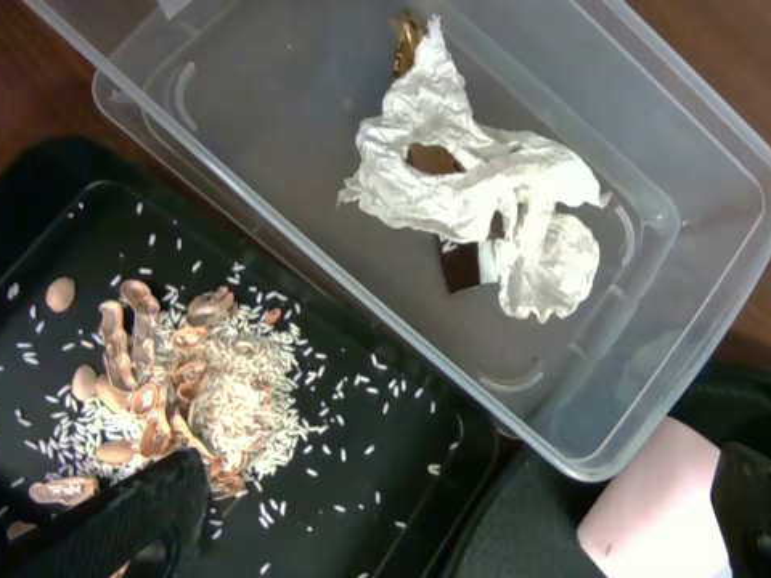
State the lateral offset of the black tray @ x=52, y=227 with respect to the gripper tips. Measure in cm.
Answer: 21.7 cm to the left.
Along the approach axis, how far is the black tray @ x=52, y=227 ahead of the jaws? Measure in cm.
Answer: Approx. 18.8 cm.
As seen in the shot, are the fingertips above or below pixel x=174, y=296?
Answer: Below.
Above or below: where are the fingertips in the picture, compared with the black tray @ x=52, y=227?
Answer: Below.
